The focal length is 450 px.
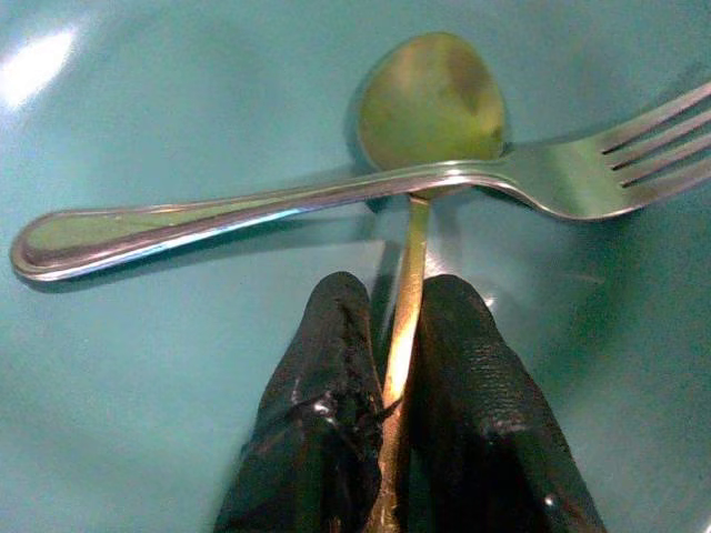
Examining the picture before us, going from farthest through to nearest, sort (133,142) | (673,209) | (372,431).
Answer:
(133,142), (673,209), (372,431)

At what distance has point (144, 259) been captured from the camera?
108 millimetres

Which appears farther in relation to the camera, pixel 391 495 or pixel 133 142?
pixel 133 142

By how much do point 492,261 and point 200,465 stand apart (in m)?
0.079

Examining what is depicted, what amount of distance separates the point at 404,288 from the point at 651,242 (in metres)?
0.053

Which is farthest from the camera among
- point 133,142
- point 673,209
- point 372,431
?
point 133,142

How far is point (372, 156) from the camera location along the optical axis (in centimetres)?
11.7

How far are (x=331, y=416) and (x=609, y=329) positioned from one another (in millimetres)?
64

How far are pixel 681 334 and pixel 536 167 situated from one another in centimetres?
4.7

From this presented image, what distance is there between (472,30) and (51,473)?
0.139m

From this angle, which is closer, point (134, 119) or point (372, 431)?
point (372, 431)

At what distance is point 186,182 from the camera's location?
116 millimetres

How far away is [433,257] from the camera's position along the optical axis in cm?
11.0

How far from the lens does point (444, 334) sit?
7.6 centimetres

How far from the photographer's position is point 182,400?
99 millimetres

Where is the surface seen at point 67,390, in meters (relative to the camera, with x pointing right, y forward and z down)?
(-0.063, 0.098, 0.028)

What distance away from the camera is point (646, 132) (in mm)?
105

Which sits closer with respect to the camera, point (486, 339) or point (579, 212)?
point (486, 339)

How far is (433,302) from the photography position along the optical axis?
3.38 inches

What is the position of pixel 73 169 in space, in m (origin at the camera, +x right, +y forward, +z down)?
(-0.073, 0.116, -0.024)

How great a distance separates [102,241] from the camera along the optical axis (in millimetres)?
107

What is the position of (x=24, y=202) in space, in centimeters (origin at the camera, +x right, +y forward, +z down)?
(-8.2, 11.1, -1.4)

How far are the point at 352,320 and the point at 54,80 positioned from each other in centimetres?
11.0
